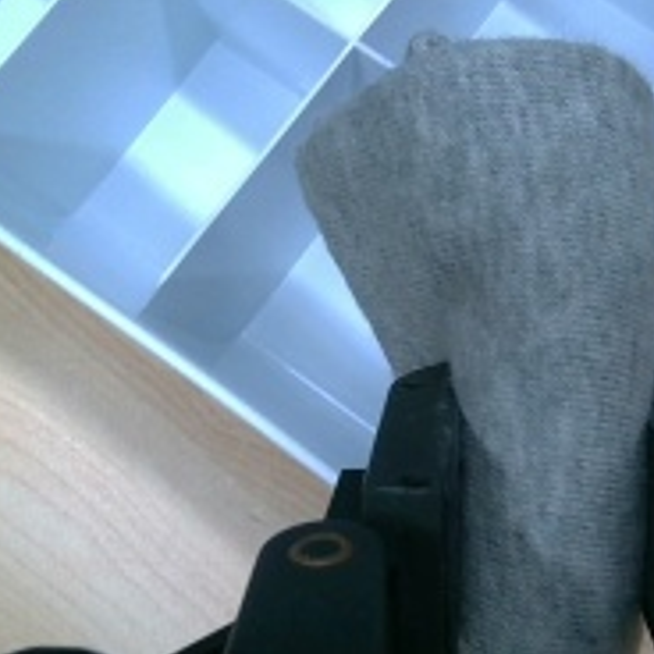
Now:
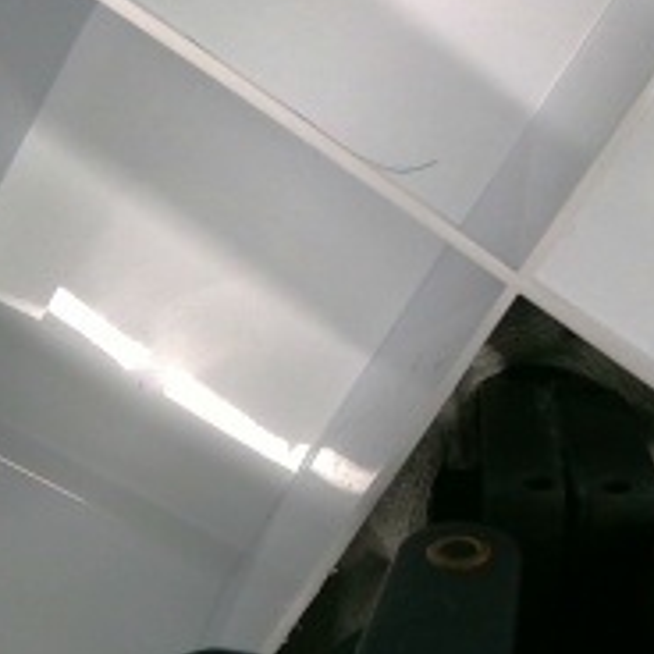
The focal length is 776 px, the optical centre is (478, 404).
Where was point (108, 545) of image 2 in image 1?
[340, 421]
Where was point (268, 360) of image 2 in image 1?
hidden
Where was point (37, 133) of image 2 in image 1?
hidden
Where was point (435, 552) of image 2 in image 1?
on the gripper
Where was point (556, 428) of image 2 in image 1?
on the gripper
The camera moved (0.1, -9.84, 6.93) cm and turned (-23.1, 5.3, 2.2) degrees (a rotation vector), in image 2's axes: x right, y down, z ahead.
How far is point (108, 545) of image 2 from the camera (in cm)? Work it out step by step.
Match in image 1: (340, 421)
Lens distortion: small
With the camera's turn undone = (340, 421) rotated by (23.1, -5.3, -2.2) degrees = (244, 97)
Parallax in y = 97 - 545 = -448 px
Pixels from centre = 97 - 404 = -307 px
Depth = (focal length · move down - pixels from centre · move ahead) / parallax = (776 · (-9.84) - (-307) · 6.93) / (-448) = (-7635.84 - (-2127.51)) / (-448) = -5508.33 / (-448) = 12.3 cm
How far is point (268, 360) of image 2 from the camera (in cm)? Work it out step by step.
Match in image 1: hidden, so can't triangulate
Depth by eye ≈ 12.4 cm
